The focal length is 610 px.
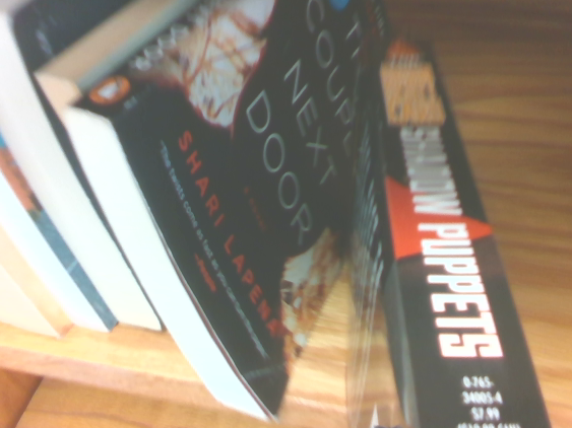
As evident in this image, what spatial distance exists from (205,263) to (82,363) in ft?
0.28

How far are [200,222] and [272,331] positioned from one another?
55 mm

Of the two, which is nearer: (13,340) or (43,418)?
(13,340)

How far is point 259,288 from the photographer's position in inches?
8.52

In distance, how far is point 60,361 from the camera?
0.24 m

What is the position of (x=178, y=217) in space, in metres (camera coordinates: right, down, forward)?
(-0.032, 0.001, 0.181)

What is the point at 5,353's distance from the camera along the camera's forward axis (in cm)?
25.2

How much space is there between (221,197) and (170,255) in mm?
29

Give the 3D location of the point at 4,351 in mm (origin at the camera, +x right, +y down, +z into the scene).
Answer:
(-115, 56, 252)

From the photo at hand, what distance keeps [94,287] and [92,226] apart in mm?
37

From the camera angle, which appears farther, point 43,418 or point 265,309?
point 43,418

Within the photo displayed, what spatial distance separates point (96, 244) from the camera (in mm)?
220

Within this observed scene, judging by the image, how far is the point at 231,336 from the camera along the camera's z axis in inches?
7.94

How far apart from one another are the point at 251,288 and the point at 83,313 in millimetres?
77

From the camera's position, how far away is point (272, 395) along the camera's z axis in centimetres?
21.7

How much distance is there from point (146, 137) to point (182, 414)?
44.0cm

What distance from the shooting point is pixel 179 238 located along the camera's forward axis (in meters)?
0.18

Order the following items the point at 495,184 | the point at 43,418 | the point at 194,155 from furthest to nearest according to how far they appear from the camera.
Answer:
the point at 43,418
the point at 495,184
the point at 194,155

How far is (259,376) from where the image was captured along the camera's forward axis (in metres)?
0.21

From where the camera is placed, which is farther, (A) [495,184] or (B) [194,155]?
(A) [495,184]

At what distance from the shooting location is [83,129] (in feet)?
0.53

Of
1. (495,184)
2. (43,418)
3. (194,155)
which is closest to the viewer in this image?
(194,155)

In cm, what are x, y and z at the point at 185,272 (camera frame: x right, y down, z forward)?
(-3.0, 1.8, 18.4)
